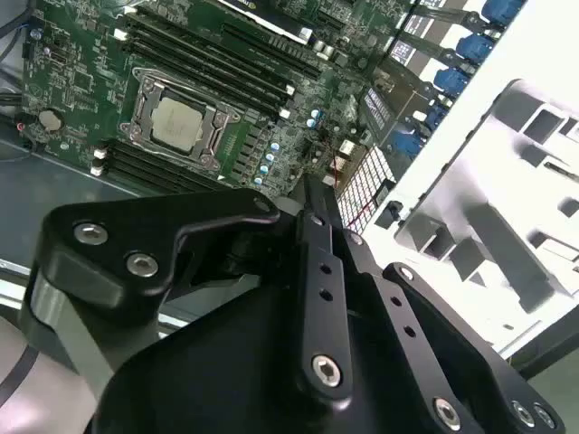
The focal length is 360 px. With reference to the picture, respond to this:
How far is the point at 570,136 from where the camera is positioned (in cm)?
32.2

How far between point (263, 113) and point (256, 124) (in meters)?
0.014

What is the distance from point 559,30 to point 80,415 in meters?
0.595

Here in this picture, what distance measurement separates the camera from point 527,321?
494mm

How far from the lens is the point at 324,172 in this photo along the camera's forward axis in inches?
13.52

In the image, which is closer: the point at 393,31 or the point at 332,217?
the point at 332,217

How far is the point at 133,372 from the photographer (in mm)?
56

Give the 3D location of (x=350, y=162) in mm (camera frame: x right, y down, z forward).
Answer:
(58, -49, 336)

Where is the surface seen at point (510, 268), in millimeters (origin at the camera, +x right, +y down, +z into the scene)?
(204, 50, 326)

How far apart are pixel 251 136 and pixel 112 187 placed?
157mm

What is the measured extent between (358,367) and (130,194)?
1.156 feet

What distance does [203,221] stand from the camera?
0.307 feet

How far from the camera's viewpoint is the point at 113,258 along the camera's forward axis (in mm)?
70

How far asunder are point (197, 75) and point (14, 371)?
36.2cm

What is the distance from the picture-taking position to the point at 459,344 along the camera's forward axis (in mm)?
98

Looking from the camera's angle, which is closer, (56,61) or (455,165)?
(56,61)

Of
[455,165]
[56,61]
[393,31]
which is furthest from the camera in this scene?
[455,165]

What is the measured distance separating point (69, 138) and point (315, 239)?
34.3cm

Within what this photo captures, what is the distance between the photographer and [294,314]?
7.6 centimetres

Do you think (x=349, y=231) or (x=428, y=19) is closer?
(x=349, y=231)

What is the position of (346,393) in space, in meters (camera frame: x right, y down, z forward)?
(0.010, 0.031, 0.061)

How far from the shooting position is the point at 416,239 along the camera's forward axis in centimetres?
39.7

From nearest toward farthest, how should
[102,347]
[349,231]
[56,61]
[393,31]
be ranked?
[102,347], [349,231], [393,31], [56,61]
